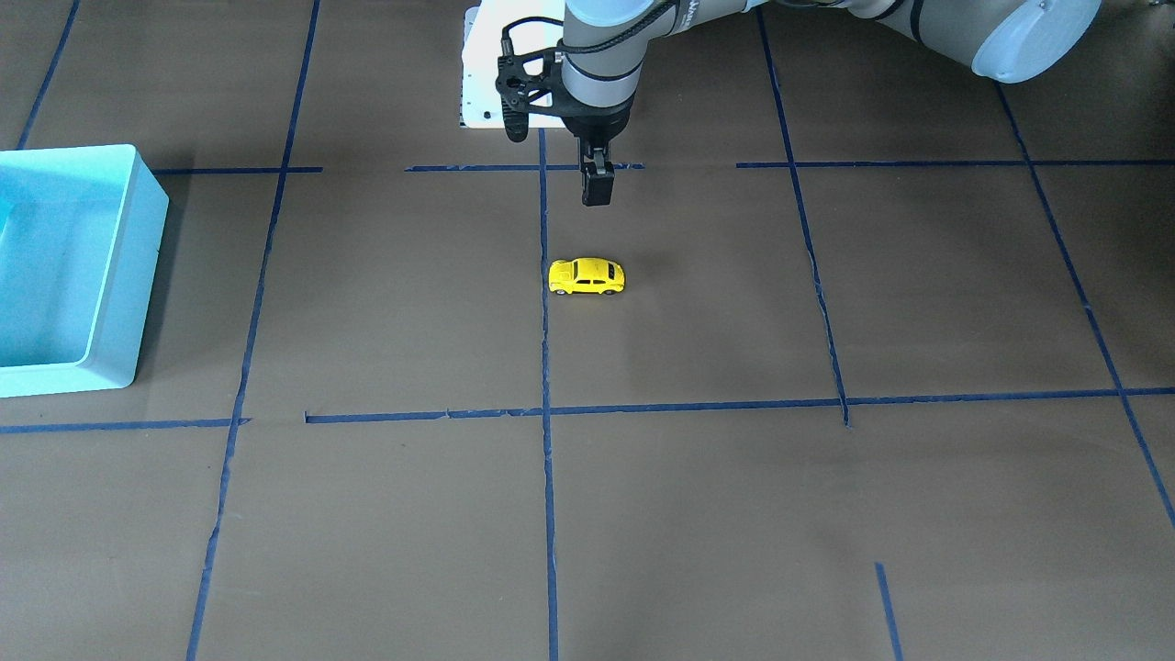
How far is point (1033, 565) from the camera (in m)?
0.779
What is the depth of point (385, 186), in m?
0.968
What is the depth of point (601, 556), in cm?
76.2
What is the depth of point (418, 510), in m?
0.777
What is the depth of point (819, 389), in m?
0.864
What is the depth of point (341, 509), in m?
0.775
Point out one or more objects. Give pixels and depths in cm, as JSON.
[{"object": "turquoise plastic bin", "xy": [83, 229], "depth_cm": 91.1}]
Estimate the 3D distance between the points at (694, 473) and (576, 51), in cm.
51.7
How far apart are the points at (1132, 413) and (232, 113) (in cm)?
140.3
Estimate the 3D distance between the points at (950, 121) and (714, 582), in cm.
86.2
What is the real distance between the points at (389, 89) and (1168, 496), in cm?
126.3
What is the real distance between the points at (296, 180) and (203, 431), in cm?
39.4
